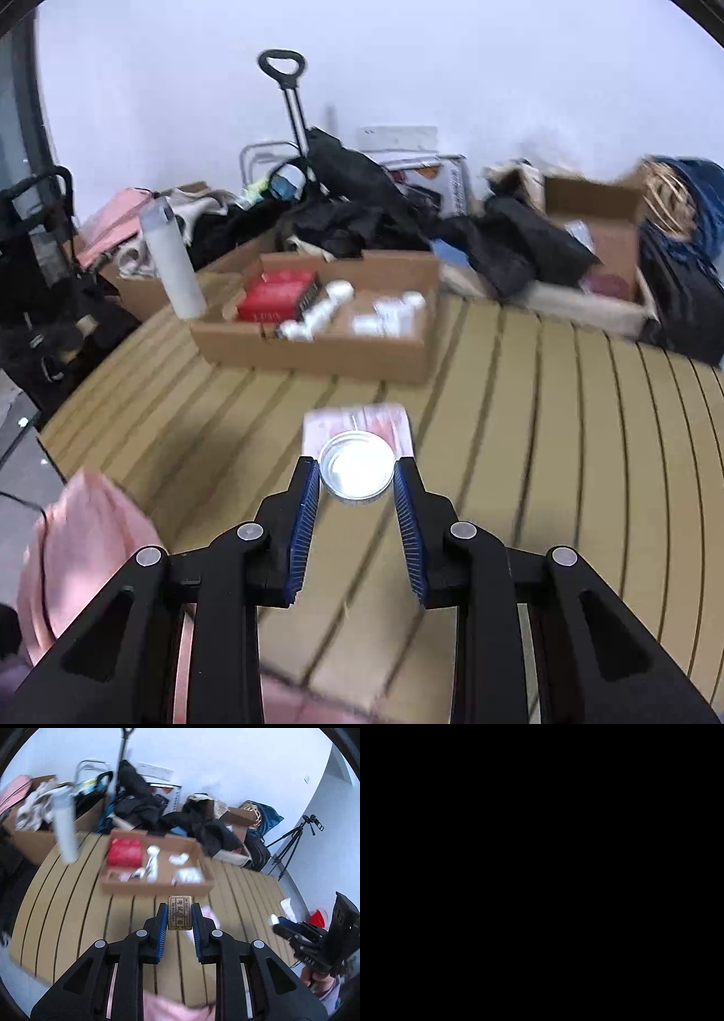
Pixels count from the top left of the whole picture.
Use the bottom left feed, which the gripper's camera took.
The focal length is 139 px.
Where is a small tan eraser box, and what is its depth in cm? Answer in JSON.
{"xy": [179, 911], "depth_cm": 11.4}
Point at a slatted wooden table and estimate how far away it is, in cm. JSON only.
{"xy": [74, 908], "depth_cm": 26.4}
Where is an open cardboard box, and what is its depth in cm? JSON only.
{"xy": [155, 887], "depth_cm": 33.5}
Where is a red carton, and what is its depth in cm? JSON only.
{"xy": [125, 853], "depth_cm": 39.3}
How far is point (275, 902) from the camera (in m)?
0.55
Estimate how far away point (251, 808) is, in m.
0.85
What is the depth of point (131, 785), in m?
0.60
